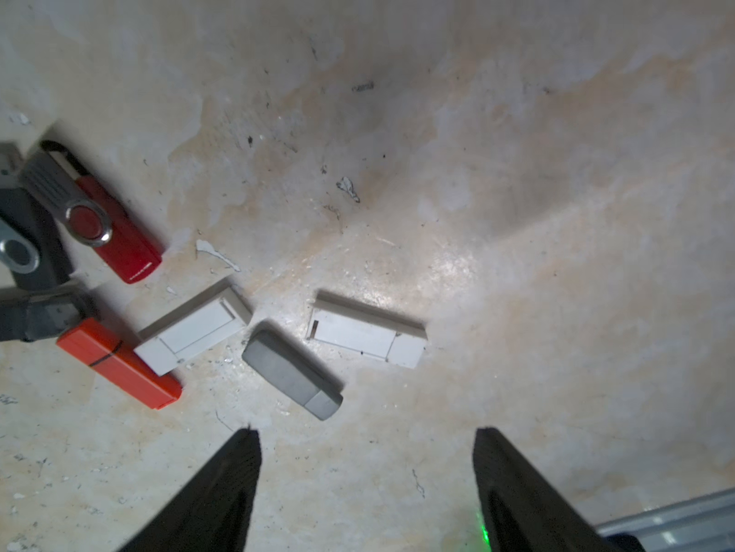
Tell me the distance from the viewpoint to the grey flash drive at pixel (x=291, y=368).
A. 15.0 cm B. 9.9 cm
A.

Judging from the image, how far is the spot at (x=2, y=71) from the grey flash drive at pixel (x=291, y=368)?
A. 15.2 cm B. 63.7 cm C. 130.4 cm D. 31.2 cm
A.

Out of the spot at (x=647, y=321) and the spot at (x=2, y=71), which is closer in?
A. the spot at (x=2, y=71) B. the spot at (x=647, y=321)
A.

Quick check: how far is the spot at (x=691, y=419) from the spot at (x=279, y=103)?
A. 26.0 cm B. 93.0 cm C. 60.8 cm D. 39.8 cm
A.

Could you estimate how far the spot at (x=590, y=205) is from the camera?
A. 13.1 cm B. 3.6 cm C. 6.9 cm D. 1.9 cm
A.

